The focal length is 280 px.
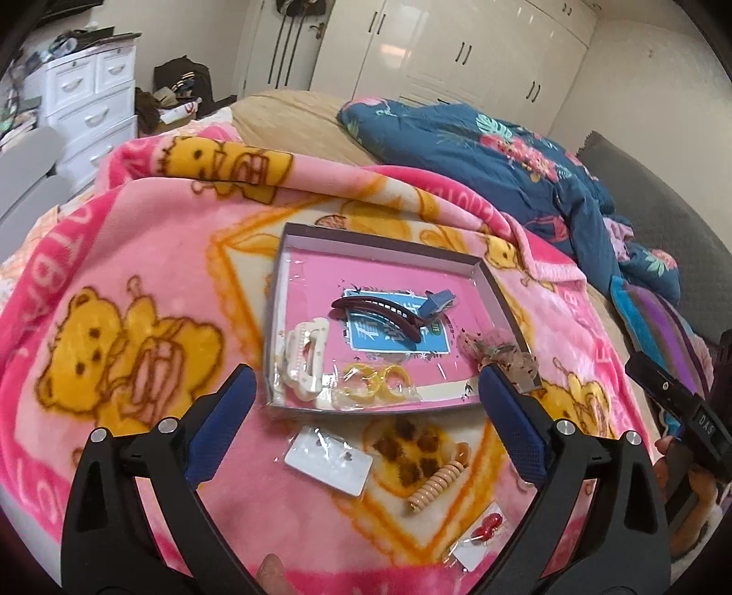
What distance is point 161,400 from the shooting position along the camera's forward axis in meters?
0.178

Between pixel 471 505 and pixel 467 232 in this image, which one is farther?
pixel 467 232

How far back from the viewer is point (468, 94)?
6.601 feet

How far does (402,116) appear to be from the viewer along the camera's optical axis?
666mm

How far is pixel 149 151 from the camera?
0.948 feet

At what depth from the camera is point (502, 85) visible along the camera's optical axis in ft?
6.166

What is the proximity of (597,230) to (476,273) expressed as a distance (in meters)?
0.488

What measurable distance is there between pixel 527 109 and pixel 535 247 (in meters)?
2.547

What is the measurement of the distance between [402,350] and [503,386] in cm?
21.3

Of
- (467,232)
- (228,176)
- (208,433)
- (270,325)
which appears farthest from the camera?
(467,232)

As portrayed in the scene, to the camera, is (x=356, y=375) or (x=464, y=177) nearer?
(x=356, y=375)

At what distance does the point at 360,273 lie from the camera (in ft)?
1.198

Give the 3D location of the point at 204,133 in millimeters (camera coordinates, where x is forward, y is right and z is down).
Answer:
(436, -326, -321)

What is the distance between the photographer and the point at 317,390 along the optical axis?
21.5 centimetres

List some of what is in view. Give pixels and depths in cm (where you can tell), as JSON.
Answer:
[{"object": "white earring card", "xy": [329, 462], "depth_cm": 19.1}, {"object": "blue clip", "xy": [437, 305], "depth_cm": 31.9}, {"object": "speckled hair clip", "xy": [498, 354], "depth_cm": 28.7}, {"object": "pink floor", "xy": [315, 293], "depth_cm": 32.0}, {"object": "peach spiral hair tie", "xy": [438, 484]}, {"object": "blue floral quilt", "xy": [503, 150], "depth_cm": 55.2}]

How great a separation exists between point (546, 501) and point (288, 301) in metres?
0.291

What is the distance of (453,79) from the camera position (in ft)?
6.298

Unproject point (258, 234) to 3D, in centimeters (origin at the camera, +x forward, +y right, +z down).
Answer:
(35.1, -14.3, -7.6)
